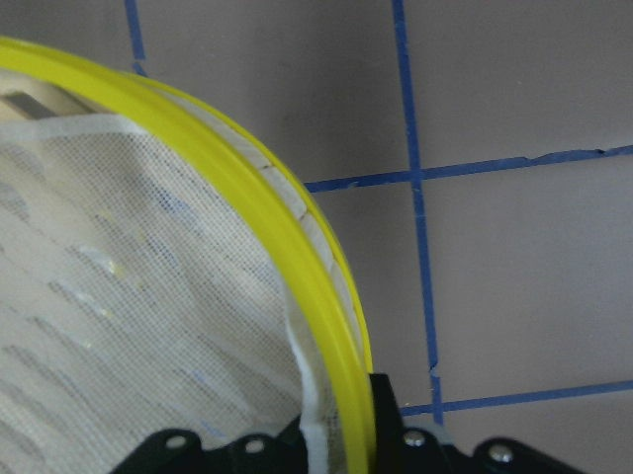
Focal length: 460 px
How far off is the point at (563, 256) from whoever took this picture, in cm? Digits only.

44.2

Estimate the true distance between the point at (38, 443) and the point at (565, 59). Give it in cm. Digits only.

47.6

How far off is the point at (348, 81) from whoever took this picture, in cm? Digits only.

41.7

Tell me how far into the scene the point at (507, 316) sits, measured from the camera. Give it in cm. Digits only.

45.1

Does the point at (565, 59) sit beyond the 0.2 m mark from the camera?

Yes.

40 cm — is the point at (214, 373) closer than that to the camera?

Yes.

